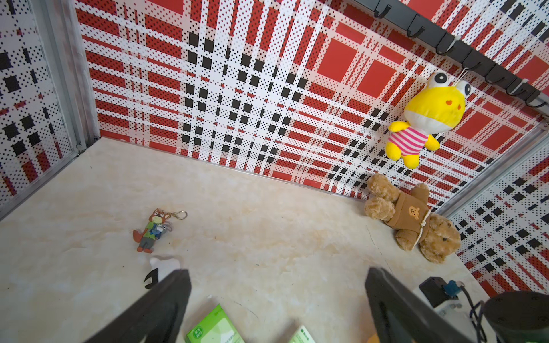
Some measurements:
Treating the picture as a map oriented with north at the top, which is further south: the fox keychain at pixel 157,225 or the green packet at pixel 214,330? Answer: the green packet
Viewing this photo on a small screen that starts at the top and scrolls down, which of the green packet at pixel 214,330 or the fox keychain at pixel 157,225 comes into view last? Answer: the green packet
